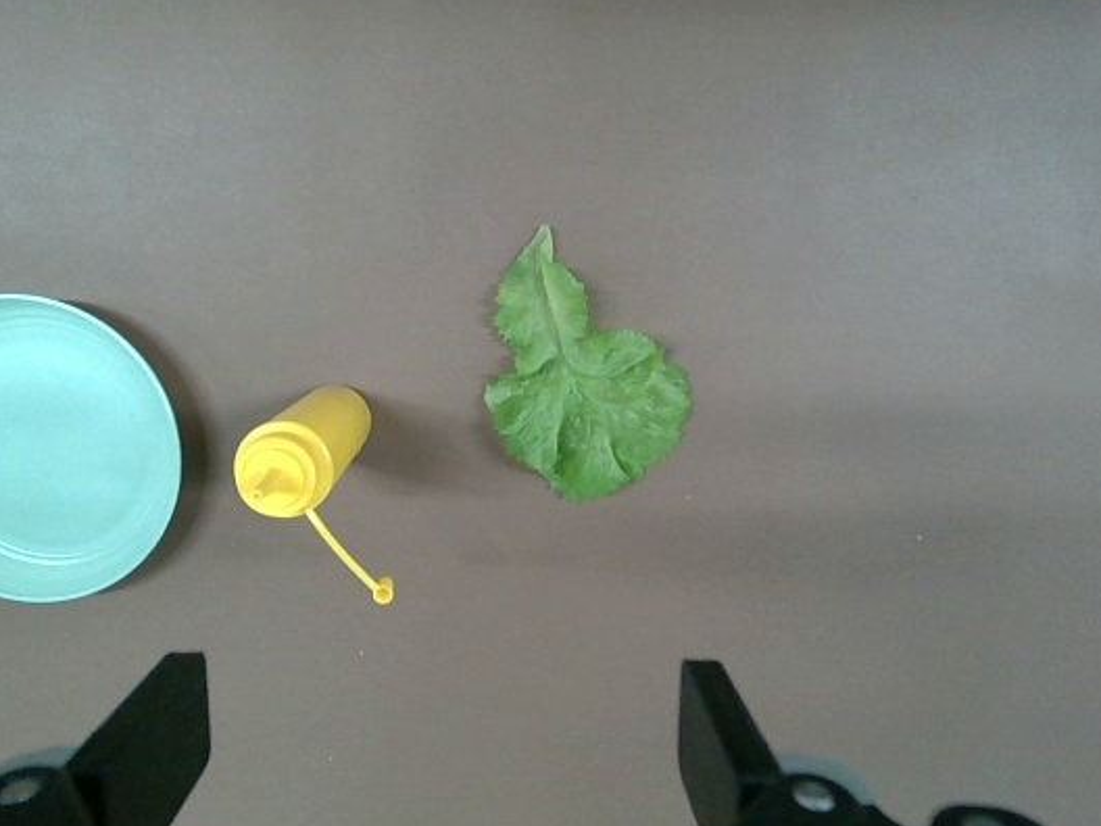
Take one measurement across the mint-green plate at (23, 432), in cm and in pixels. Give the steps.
True span: about 19.8 cm
Edge pixels: (23, 295), (23, 599)
Apparent span = 599 - 295 = 304 px
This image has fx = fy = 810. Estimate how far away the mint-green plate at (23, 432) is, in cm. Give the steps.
Depth = focal length * true span / apparent span = 810 * 19.8 / 304 = 52.8 cm
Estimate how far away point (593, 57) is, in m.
0.487
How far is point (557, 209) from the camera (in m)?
0.501
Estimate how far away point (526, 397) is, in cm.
50.7
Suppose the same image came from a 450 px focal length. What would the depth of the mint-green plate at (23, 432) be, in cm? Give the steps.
Depth = focal length * true span / apparent span = 450 * 19.8 / 304 = 29.3 cm
